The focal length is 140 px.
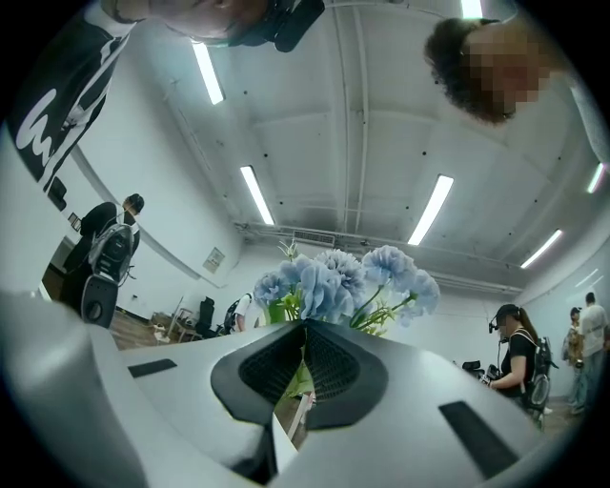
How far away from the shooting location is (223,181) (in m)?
2.54

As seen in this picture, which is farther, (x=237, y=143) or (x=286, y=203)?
(x=286, y=203)

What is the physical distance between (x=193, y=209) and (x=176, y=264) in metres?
1.15

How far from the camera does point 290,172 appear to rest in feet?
7.67

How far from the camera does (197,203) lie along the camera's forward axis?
2.44 m

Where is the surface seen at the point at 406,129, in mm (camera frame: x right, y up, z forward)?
(1345, 1580, 1365)

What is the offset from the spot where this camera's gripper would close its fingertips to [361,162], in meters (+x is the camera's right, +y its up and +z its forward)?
(0.855, 1.341, 1.824)

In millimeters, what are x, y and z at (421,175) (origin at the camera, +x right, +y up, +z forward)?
(1832, 1126, 1776)

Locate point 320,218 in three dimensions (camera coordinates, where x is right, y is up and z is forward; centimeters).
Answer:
(31.2, 60.1, 303.2)

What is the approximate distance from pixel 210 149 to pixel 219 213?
1434 mm

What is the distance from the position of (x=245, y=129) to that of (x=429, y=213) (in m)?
2.89

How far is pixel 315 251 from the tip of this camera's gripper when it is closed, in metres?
2.89

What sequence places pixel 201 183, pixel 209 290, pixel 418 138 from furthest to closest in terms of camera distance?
1. pixel 209 290
2. pixel 201 183
3. pixel 418 138

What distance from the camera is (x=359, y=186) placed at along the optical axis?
226.0 cm

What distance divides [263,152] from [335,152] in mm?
1215

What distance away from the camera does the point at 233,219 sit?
3343 millimetres

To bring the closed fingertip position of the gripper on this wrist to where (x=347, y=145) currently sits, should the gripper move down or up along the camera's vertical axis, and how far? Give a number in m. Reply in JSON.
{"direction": "up", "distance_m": 1.389}

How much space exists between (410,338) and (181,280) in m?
4.65

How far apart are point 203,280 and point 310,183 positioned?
3133 millimetres

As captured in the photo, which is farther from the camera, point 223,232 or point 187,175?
point 223,232

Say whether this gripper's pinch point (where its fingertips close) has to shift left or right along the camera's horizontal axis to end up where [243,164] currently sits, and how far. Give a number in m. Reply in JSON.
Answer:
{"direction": "left", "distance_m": 1.168}

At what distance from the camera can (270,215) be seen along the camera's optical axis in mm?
2523

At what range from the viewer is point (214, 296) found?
125.60 inches

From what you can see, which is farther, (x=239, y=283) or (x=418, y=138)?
(x=239, y=283)

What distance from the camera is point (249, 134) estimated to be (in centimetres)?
187.7

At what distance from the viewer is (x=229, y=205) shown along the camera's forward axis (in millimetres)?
2942

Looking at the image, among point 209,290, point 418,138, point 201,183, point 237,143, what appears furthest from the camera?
point 209,290
